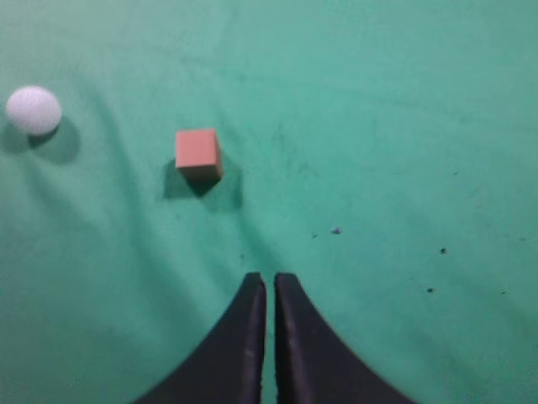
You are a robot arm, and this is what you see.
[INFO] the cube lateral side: Left.
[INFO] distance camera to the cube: 0.312 meters.
